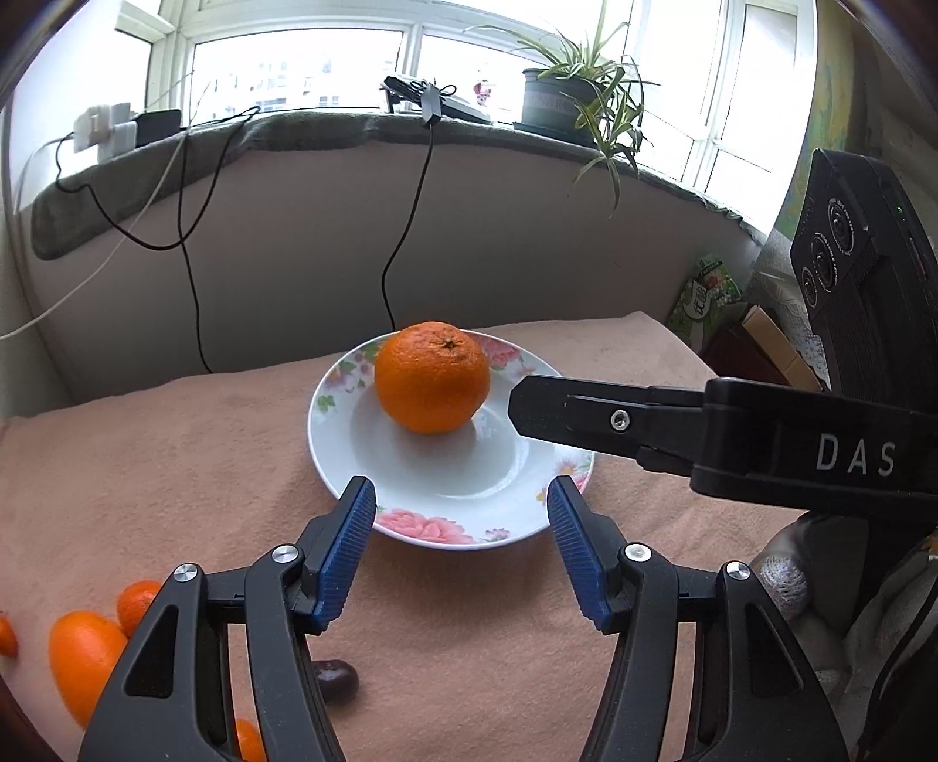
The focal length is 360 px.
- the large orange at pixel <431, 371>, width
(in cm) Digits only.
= 7.2
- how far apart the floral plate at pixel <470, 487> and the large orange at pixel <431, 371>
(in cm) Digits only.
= 7.4
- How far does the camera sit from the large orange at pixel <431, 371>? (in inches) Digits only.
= 8.2
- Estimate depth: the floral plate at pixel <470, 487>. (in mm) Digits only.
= 213
